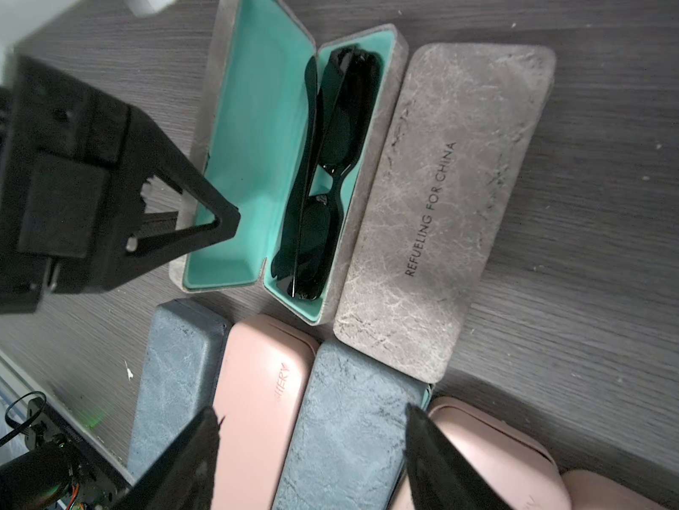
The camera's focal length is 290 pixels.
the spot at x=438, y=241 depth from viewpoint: 0.150 metres
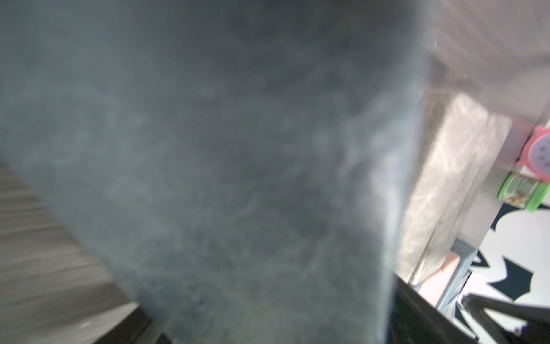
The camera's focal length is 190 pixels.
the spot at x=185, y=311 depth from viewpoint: 0.063 metres
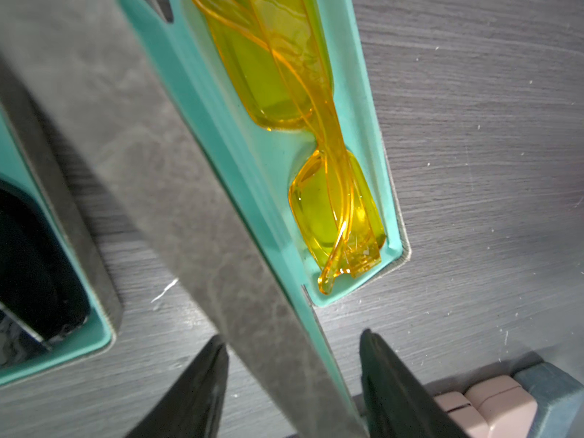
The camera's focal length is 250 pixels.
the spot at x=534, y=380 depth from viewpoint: 0.259 metres
